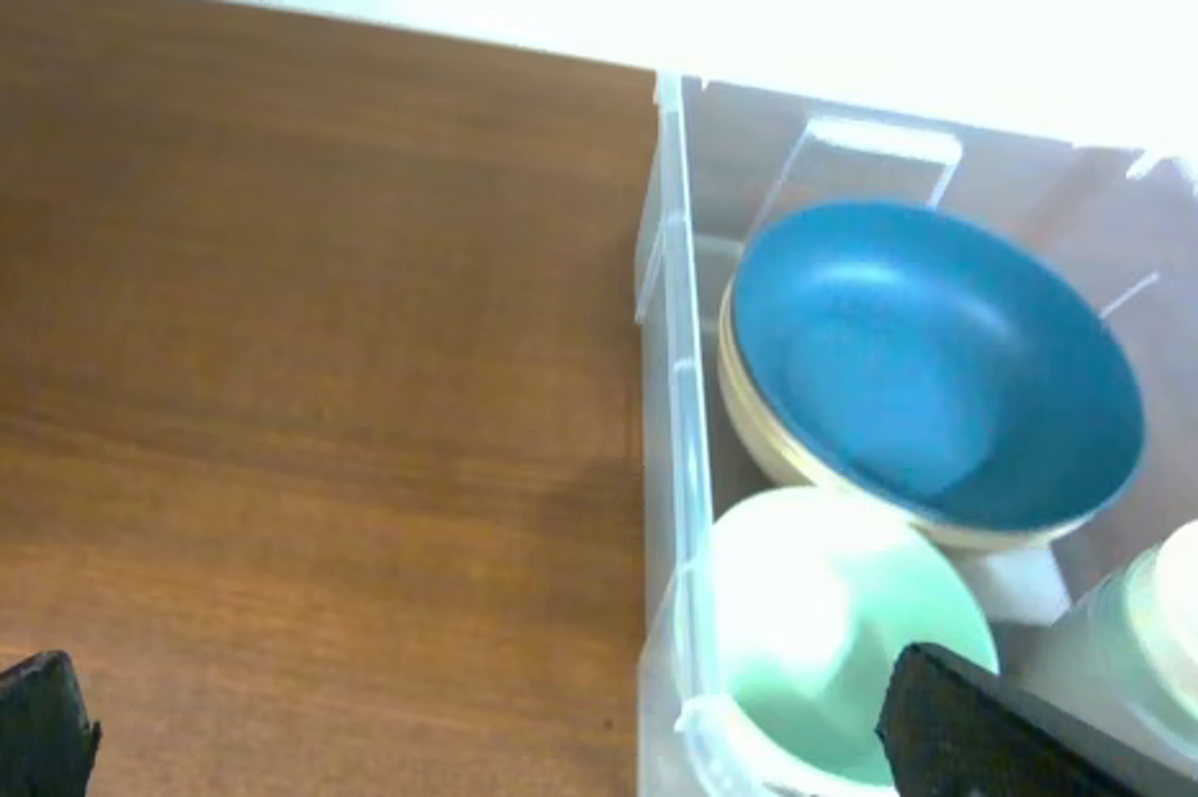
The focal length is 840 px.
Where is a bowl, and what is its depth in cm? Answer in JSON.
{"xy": [937, 392], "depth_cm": 45.2}
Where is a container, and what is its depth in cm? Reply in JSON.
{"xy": [1119, 214], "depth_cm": 44.5}
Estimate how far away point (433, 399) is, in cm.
45.0
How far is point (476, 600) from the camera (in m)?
0.385
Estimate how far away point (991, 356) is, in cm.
45.6
